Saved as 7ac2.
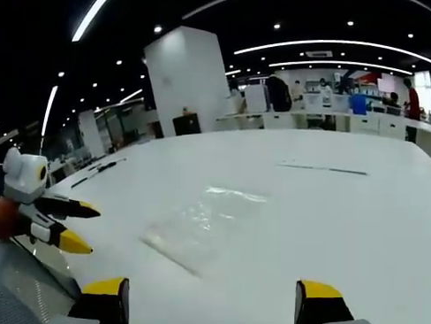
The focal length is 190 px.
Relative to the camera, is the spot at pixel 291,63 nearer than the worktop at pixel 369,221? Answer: no
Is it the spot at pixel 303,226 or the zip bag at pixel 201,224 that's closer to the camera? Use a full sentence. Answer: Measured from the camera, the closer of the spot at pixel 303,226 and the zip bag at pixel 201,224 is the spot at pixel 303,226.
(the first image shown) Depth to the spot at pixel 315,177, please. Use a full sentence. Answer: The spot at pixel 315,177 lies at roughly 0.443 m from the camera.
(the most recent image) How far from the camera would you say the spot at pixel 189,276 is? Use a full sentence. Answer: Along the camera's viewing axis, the spot at pixel 189,276 is 0.224 m out.
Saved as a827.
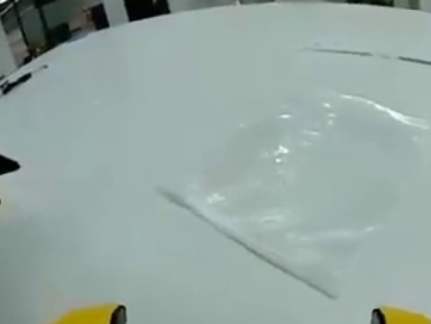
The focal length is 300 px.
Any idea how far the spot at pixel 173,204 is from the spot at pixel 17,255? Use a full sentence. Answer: The 3D distance between the spot at pixel 173,204 and the spot at pixel 17,255 comes to 0.163 m.
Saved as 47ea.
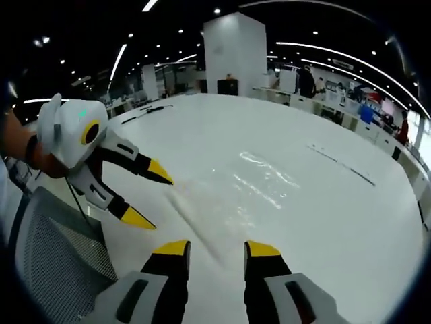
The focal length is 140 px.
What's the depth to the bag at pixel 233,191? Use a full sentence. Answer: Measured from the camera, the bag at pixel 233,191 is 0.267 m away.
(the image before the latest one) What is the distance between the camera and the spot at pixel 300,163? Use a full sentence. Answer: The camera sees the spot at pixel 300,163 at a depth of 0.247 m.
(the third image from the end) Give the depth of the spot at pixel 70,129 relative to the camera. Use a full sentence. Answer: The spot at pixel 70,129 has a depth from the camera of 4.130 m.
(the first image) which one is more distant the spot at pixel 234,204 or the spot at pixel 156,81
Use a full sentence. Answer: As for the spot at pixel 234,204 and the spot at pixel 156,81, the farther away is the spot at pixel 156,81.
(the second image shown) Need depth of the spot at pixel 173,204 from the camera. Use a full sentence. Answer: Along the camera's viewing axis, the spot at pixel 173,204 is 0.238 m out.
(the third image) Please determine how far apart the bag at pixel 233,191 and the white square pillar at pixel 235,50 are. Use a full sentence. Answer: Measured in 3D, the distance from the bag at pixel 233,191 to the white square pillar at pixel 235,50 is 2.758 m.
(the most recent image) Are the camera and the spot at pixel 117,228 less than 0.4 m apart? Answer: yes
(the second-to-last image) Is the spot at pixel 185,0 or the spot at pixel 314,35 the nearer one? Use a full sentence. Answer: The nearer to the camera, of the spot at pixel 185,0 and the spot at pixel 314,35, is the spot at pixel 314,35.
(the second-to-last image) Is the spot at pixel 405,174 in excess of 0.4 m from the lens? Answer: no
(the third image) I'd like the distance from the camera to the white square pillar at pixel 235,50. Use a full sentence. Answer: By my estimate, the white square pillar at pixel 235,50 is 1.856 m from the camera.
